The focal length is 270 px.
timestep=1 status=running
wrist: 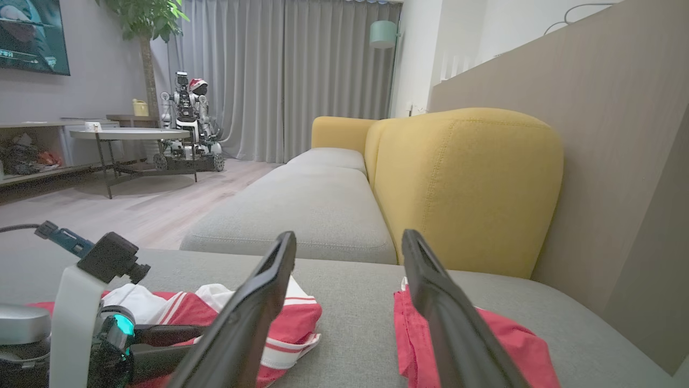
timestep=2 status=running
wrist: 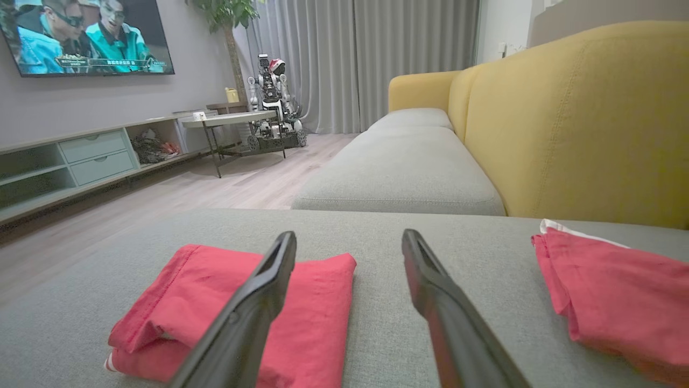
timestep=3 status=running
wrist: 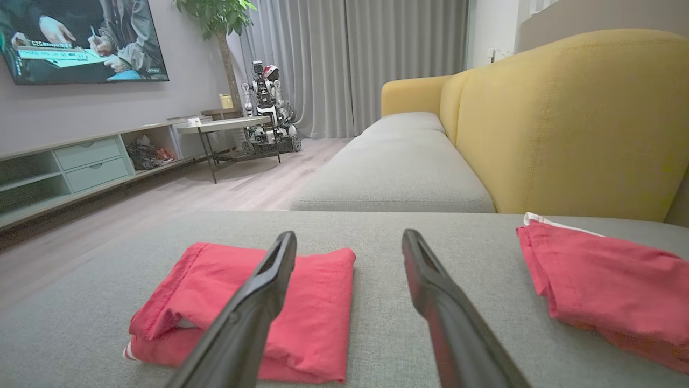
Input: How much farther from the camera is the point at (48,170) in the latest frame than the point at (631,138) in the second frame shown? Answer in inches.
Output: 46
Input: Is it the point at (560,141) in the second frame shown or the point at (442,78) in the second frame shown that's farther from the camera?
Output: point at (442,78) in the second frame shown
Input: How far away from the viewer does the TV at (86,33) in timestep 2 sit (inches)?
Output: 72
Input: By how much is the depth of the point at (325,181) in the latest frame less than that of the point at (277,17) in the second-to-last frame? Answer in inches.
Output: 108
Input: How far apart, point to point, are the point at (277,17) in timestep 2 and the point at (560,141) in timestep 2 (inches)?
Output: 159
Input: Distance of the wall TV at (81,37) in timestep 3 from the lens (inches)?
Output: 72
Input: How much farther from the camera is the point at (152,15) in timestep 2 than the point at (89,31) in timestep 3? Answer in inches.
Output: 16
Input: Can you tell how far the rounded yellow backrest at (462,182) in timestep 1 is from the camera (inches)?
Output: 21
